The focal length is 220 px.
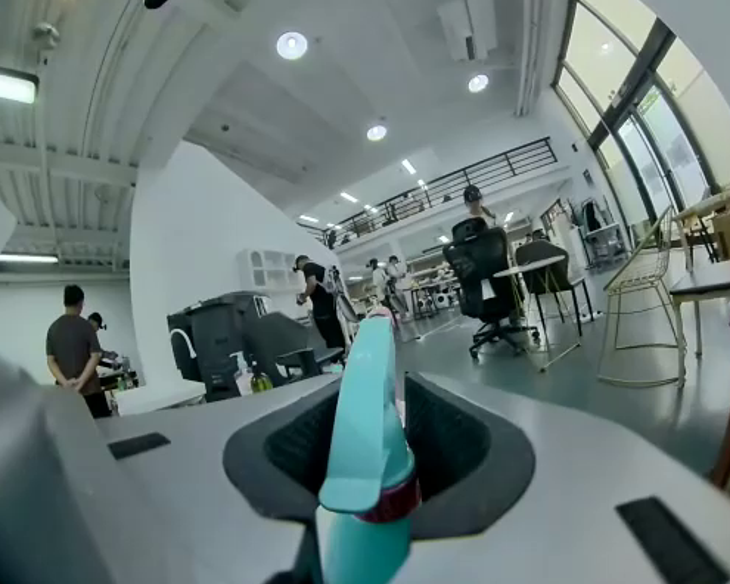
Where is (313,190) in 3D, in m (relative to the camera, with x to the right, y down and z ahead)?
(-1.917, -3.612, 7.506)

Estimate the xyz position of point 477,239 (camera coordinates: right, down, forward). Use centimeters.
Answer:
(86.0, -39.3, 155.4)

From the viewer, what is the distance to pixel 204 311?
5.147 ft

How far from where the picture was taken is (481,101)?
13.823ft

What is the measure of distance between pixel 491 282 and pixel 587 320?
976 mm

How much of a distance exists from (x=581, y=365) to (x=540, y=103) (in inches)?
257.94

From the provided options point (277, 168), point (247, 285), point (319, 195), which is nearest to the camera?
point (247, 285)

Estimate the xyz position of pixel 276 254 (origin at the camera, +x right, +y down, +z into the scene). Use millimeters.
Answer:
(-1459, -597, 3532)

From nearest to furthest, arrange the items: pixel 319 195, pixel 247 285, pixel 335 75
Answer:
pixel 247 285 → pixel 335 75 → pixel 319 195

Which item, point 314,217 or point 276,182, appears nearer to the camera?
point 276,182

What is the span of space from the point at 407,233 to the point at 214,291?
4.895m

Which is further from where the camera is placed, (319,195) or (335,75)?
(319,195)

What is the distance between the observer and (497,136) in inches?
181.30

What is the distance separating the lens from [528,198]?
4.572 meters

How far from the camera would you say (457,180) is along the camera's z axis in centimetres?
537.6

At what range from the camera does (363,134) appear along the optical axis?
5.522m

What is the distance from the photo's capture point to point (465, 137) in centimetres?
509.2

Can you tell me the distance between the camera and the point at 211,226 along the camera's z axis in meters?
2.607

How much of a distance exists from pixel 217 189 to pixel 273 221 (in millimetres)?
1126

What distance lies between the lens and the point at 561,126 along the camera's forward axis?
3.212 metres

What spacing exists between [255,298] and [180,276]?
109.6 centimetres

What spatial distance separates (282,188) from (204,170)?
16.700 feet

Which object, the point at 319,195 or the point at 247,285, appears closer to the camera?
the point at 247,285
